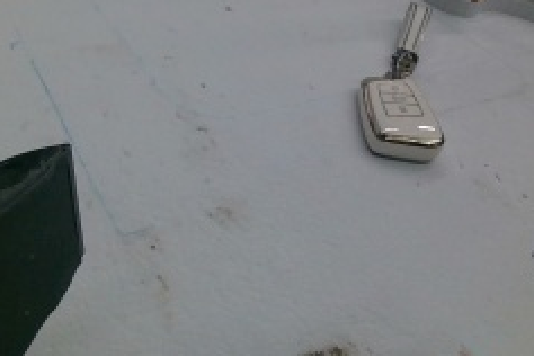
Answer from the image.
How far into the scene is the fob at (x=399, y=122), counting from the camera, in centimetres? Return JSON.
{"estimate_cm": 26.1}
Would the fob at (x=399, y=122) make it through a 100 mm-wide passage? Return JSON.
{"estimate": true}
